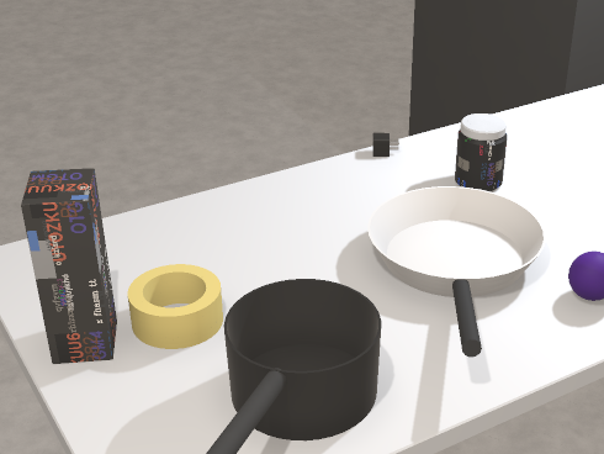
Who is nearer to the camera, the plug near <383, 144> or the surface at <366, 392>?
A) the plug near <383, 144>
B) the surface at <366, 392>
Answer:
B
Which has the larger depth value, the pan near <456, 246> or the surface at <152, 381>?
A) the pan near <456, 246>
B) the surface at <152, 381>
Answer:
A
The jar near <481, 152> from the pot near <297, 342>, distance?
A) 46.2 centimeters
B) 24.4 centimeters
Answer:
A
What's the depth of the jar near <481, 152> in this frame?
A) 663.4 centimeters
B) 146.3 centimeters
C) 311.5 centimeters
D) 68.7 centimeters
Answer:
B
The surface at <238, 397> closer than 70 centimeters to the lens?
A) Yes
B) No
Answer:
B
Please report the distance between the lens and the pot near <297, 342>.
A) 209.5 centimeters
B) 118.4 centimeters
Answer:
B
Could you estimate how far the surface at <187, 333> is from the camera?
A) 27.5 centimeters
B) 118.3 centimeters
C) 57.0 centimeters
Answer:
B
Estimate the camera's range to the surface at <215, 347>.
A) 119.2 centimeters
B) 61.5 centimeters
Answer:
A
